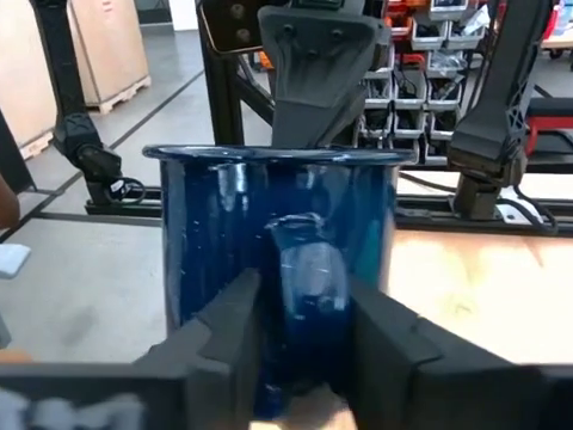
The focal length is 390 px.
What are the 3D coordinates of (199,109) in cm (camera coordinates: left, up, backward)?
(81.7, 99.0, -356.2)

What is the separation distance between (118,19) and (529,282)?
4.155 metres

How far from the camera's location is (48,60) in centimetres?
52.5

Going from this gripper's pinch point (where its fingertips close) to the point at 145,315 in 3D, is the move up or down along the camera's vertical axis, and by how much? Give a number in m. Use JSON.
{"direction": "down", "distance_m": 0.401}

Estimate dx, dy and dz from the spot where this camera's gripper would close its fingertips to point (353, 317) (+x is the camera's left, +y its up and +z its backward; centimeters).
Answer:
(-1.3, -0.2, 2.7)

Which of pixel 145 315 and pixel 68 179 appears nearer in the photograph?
pixel 145 315

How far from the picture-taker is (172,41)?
5.420 m

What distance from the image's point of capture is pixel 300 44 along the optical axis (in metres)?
0.198

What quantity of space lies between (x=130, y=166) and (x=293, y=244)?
2815 mm

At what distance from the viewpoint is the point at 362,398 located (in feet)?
0.262

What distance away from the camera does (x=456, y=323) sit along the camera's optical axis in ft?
1.493

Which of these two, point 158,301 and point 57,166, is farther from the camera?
point 57,166

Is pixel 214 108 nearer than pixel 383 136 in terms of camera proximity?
Yes

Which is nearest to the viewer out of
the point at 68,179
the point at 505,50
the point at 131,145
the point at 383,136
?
the point at 505,50

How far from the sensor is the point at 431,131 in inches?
83.64

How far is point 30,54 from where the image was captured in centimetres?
281.0

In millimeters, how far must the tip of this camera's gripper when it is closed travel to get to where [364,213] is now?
29

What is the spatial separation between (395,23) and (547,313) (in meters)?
1.820

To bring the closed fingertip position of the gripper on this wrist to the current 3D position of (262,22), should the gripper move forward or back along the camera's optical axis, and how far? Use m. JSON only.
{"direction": "forward", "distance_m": 0.085}

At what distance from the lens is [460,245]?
0.567m

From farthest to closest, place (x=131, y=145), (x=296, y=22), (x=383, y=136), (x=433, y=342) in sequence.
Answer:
(x=131, y=145), (x=383, y=136), (x=296, y=22), (x=433, y=342)

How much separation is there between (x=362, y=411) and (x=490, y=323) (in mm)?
439

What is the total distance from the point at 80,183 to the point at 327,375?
2867 millimetres

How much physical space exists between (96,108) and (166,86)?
941 mm

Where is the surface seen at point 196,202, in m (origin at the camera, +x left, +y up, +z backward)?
(0.026, 0.004, -0.111)

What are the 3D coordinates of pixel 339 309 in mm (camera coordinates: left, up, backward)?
(-11, -21, -85)

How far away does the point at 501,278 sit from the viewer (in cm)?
51.0
